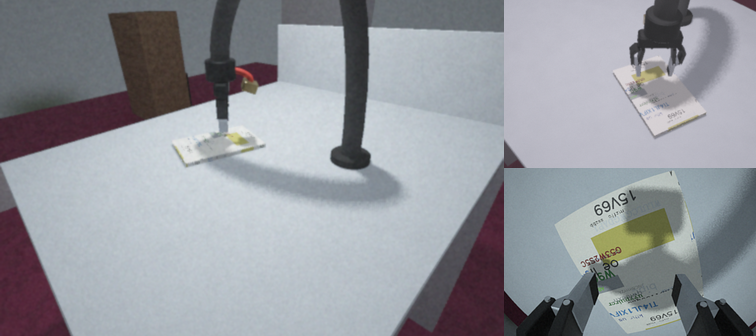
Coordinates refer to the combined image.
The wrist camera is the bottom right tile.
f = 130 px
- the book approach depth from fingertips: 4 cm
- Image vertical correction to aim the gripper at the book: up
